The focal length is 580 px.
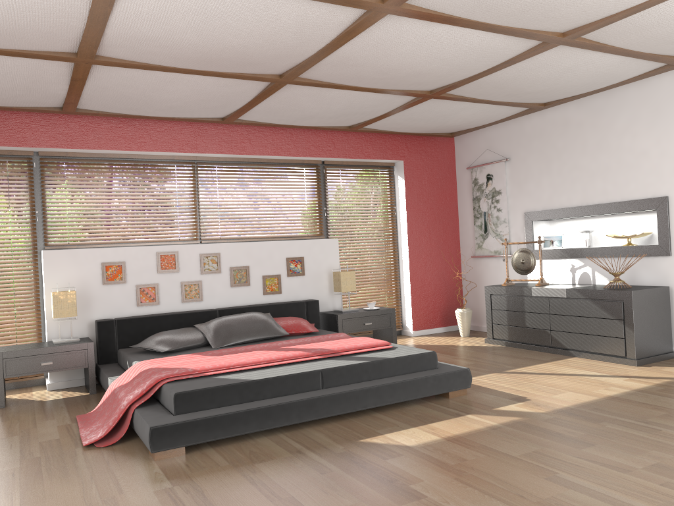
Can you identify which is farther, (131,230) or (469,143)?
(469,143)

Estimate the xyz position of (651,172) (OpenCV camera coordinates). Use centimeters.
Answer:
(275, -71, 510)

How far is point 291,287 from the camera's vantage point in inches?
241

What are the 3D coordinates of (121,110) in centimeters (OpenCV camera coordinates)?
(-184, -122, 499)

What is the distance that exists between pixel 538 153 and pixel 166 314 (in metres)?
4.12

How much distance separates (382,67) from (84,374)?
11.8 feet

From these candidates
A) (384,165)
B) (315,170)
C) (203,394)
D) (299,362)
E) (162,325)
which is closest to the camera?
(203,394)

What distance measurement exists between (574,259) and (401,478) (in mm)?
3936

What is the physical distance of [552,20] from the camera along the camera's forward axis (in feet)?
11.5

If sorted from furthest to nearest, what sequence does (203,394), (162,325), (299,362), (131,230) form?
(131,230)
(162,325)
(299,362)
(203,394)

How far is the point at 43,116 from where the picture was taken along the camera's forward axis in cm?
513

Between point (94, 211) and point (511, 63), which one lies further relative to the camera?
point (94, 211)

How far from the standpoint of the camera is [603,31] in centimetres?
378

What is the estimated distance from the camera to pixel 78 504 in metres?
2.56

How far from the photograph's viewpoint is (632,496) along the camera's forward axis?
2.34 m

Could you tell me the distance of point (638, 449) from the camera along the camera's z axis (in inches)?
113

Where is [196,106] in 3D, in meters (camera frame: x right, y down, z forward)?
(-1.17, -1.22, 4.87)

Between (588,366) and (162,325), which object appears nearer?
(588,366)

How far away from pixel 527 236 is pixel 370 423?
360cm

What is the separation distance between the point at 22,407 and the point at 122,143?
2.44 m

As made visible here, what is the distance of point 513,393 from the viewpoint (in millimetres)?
4064

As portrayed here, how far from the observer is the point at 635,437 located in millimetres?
3032

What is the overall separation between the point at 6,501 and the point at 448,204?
573 cm
